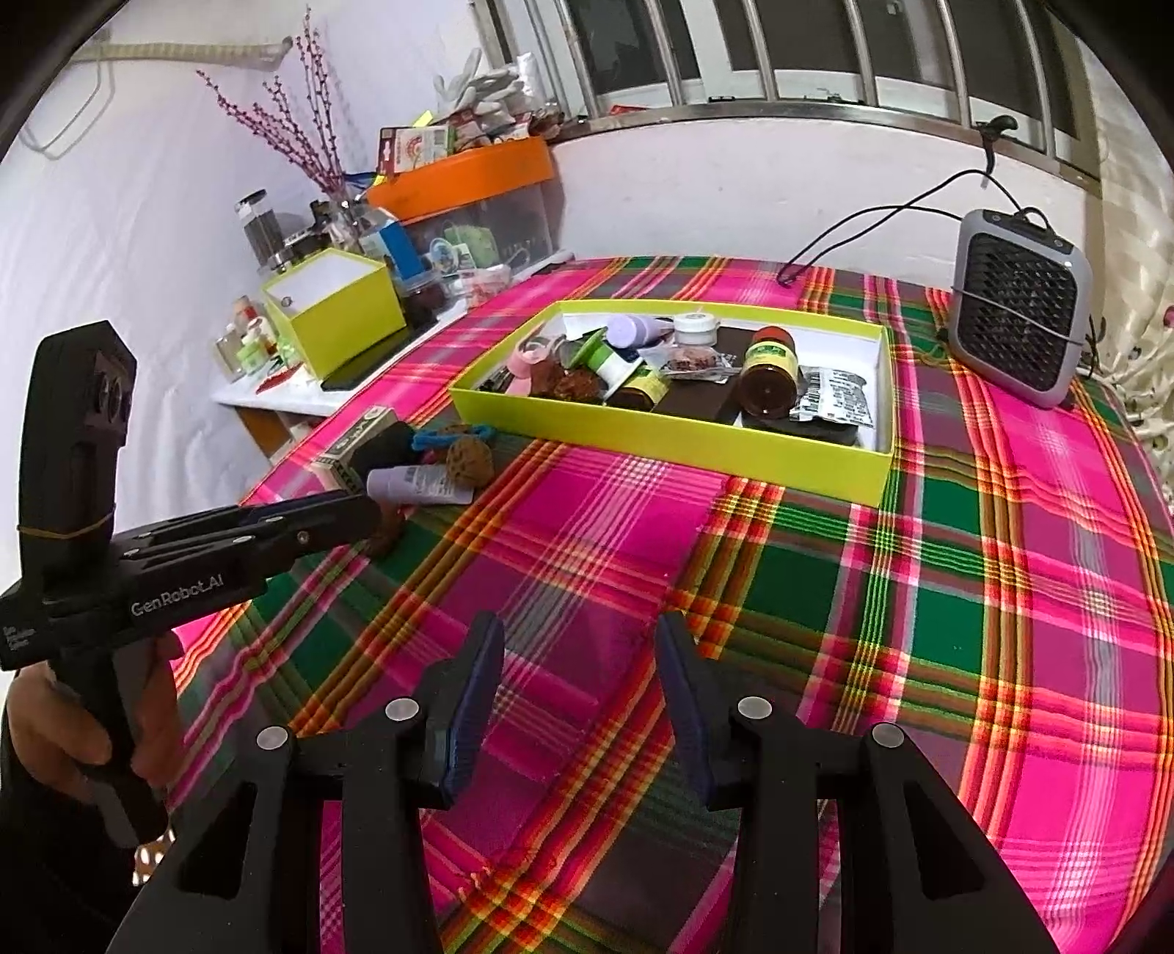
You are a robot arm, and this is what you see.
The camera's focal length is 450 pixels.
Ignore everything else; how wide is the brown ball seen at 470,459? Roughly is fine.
3 centimeters
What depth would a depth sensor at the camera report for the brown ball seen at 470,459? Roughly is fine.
25 centimeters
